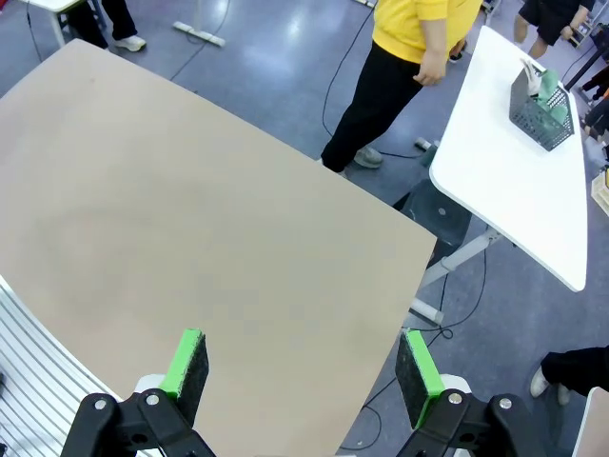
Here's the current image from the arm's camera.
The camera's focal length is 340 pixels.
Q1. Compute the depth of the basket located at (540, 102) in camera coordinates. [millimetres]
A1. About 897 millimetres

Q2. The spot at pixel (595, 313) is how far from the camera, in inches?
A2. About 70.5 inches

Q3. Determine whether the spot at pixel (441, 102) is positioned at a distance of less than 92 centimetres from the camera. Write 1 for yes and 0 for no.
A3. 0

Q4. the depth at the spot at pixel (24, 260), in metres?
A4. About 0.517 metres

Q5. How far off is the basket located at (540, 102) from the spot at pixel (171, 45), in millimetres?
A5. About 2260 millimetres

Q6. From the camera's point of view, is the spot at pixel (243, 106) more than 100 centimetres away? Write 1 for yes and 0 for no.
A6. 1

